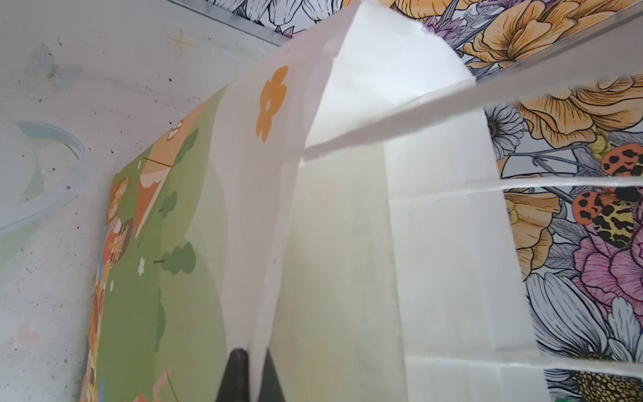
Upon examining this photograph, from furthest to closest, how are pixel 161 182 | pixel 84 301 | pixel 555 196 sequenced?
1. pixel 555 196
2. pixel 84 301
3. pixel 161 182

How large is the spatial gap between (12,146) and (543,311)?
829 mm

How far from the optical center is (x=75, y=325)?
0.25 m

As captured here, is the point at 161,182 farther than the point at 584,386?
No

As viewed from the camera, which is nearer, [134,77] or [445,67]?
[445,67]

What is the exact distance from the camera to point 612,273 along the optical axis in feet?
2.16

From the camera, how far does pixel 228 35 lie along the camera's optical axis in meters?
0.43

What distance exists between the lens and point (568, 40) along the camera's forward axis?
26.81 inches

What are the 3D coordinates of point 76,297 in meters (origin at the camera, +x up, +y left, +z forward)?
(-0.076, 0.203, 0.251)

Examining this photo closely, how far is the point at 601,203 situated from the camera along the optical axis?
668 mm

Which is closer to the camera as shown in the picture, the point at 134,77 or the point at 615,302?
the point at 134,77

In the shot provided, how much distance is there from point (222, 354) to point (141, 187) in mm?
145

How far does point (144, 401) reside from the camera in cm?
13.5

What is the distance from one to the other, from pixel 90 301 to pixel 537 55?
0.80m

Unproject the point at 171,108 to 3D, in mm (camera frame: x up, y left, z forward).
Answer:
(97, 168, 348)

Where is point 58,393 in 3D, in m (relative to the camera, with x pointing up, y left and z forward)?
(-0.139, 0.200, 0.232)

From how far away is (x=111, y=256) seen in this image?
23.6 cm

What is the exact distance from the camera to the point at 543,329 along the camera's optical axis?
2.334 feet

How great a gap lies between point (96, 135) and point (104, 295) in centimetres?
15.1

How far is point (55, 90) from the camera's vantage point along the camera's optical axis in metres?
0.27

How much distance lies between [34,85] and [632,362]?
871 millimetres

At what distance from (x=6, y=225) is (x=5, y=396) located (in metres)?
0.12

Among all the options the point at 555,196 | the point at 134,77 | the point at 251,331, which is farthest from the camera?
the point at 555,196
